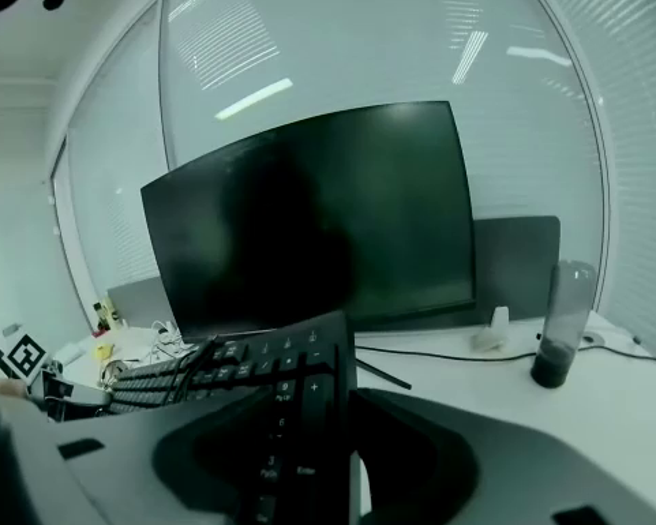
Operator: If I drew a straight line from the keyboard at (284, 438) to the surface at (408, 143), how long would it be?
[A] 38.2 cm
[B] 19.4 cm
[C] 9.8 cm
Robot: A
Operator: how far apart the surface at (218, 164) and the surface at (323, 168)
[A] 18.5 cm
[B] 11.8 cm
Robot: A
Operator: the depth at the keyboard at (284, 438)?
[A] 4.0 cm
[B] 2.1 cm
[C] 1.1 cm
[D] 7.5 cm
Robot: D
